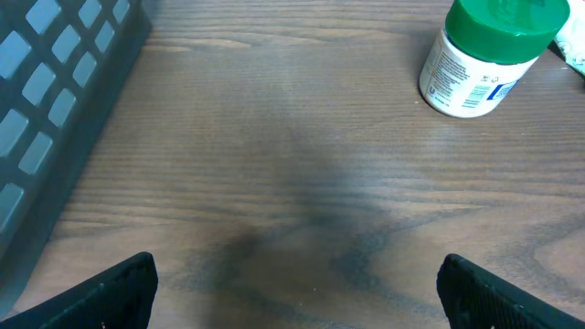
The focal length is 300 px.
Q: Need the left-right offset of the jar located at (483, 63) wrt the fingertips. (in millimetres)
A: 126 right
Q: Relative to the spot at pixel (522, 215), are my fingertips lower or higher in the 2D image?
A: lower
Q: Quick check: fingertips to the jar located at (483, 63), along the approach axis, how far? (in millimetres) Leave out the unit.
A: 135
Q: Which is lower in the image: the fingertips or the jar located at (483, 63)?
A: the fingertips
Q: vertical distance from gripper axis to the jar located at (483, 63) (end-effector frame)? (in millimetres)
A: 47 up
